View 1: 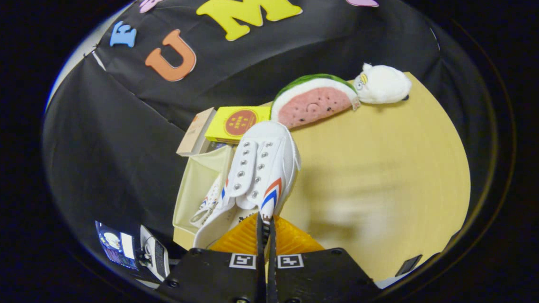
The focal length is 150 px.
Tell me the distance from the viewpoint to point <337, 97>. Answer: 383 millimetres
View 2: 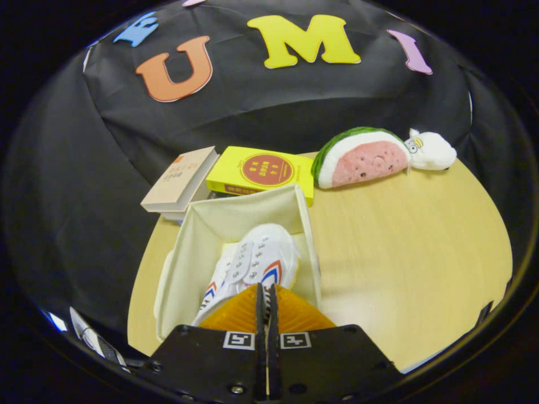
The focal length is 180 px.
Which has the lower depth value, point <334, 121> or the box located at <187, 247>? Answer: the box located at <187, 247>
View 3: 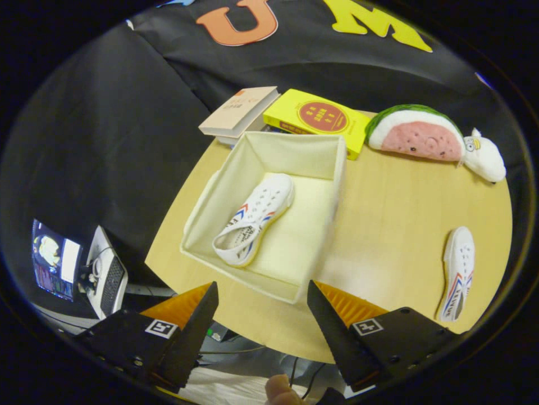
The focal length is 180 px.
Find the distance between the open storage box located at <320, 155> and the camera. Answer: 298 millimetres
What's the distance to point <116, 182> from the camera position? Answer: 606 millimetres
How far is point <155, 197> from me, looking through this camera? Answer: 789 millimetres
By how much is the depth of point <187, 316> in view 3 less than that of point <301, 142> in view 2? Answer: 536 millimetres
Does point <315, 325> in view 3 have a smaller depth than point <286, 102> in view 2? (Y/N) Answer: Y
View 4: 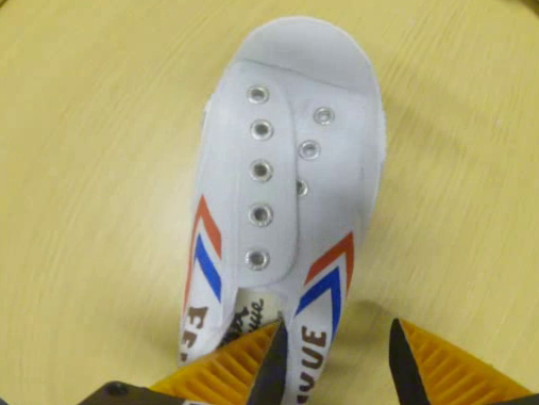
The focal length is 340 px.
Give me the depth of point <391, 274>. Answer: 155 millimetres
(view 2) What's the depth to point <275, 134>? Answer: 595 millimetres
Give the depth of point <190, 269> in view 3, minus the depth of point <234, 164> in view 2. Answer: -63 millimetres
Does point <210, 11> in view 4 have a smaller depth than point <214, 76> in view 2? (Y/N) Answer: Y
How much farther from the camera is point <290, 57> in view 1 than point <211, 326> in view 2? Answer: 409 millimetres
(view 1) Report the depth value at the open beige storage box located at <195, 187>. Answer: 433 millimetres
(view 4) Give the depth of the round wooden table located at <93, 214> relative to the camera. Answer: 154 millimetres
